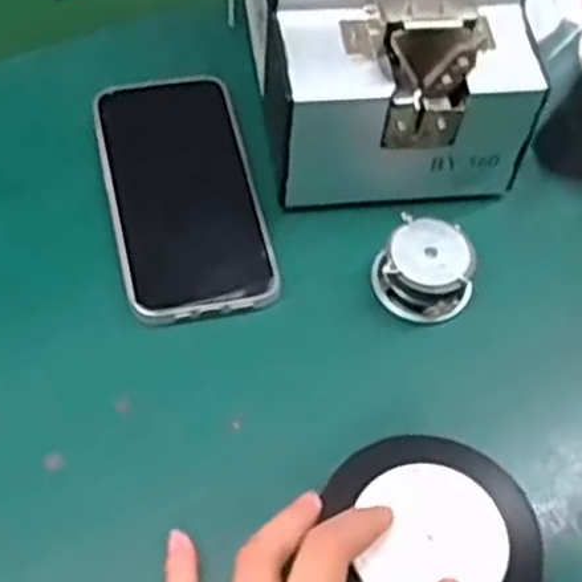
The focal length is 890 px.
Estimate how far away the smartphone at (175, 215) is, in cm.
46.1
